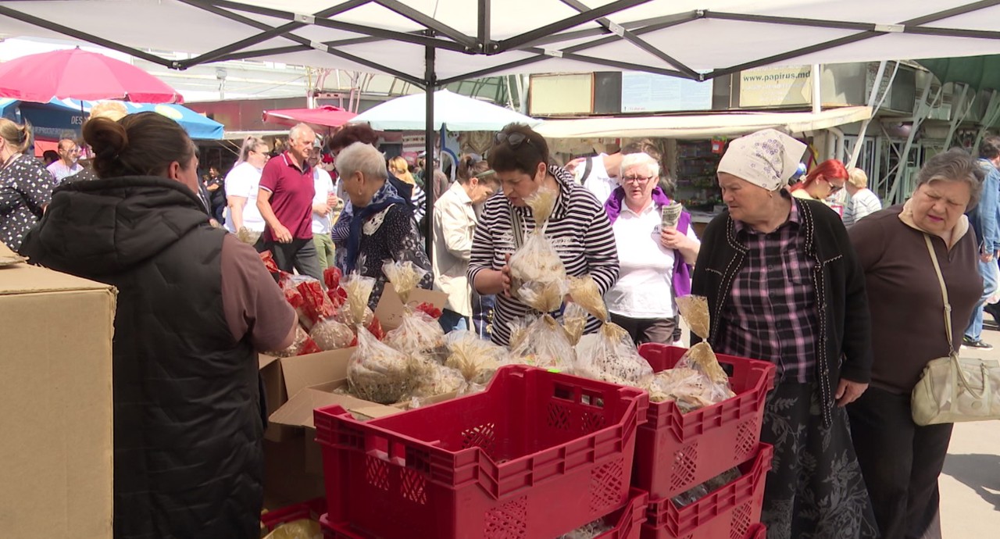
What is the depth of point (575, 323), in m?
2.400
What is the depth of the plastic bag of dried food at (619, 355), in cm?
227.7
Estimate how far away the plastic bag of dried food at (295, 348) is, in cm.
266.8
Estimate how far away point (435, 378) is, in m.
2.402
